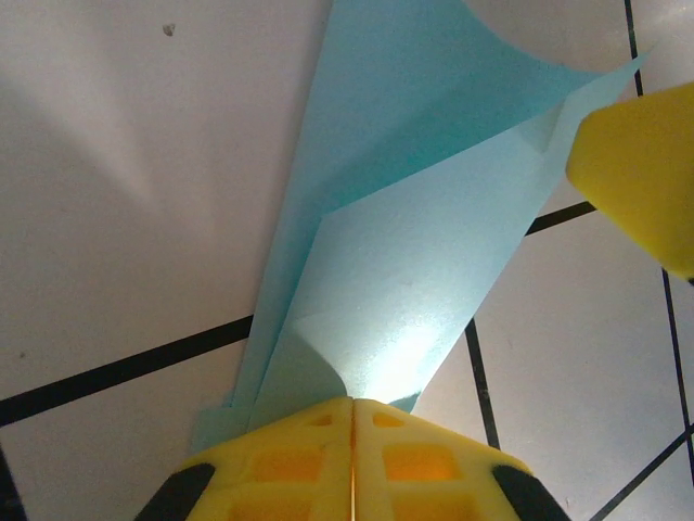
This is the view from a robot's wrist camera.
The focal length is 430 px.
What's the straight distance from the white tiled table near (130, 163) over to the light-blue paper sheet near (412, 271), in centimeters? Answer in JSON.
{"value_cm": 6.3}
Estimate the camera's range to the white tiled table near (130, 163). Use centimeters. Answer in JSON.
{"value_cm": 7.5}
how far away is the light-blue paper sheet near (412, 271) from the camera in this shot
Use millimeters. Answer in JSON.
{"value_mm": 101}
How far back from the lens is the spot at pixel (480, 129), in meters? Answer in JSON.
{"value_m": 0.113}
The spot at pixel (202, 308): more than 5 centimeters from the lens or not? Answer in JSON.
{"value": true}
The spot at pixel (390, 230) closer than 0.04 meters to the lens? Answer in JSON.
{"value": false}
